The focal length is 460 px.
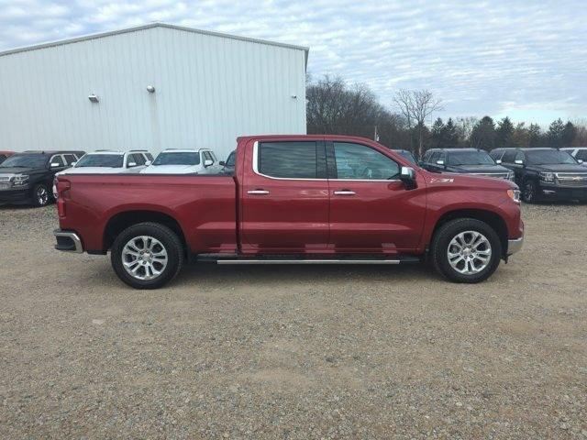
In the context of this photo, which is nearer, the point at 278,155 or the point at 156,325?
the point at 156,325

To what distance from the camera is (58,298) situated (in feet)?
17.5

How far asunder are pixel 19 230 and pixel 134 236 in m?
6.19

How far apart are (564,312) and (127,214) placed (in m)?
4.98

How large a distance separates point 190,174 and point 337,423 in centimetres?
366

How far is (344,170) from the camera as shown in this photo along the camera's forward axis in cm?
559

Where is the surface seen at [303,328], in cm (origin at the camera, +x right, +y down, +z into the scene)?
(9, 102, 431)

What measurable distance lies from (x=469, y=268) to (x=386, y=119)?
68.1m

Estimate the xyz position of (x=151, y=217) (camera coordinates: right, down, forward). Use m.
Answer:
(-1.75, -0.03, 5.68)

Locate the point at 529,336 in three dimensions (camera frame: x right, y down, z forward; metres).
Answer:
(2.09, 1.03, 4.07)

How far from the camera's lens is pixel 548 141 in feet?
191

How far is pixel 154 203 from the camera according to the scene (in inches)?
214

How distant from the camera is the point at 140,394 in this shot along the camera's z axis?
3.20m

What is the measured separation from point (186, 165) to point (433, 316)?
11.1 metres

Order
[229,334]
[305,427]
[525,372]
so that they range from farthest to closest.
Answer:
[229,334] → [525,372] → [305,427]

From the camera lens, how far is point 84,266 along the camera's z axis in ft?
22.4

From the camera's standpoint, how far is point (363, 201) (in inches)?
215

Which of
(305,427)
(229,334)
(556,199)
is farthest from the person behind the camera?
(556,199)

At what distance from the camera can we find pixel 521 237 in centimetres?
567

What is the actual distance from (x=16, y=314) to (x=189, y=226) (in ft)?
6.57

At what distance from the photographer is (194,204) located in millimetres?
5453

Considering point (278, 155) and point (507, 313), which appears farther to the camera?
point (278, 155)

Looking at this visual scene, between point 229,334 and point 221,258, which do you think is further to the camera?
point 221,258
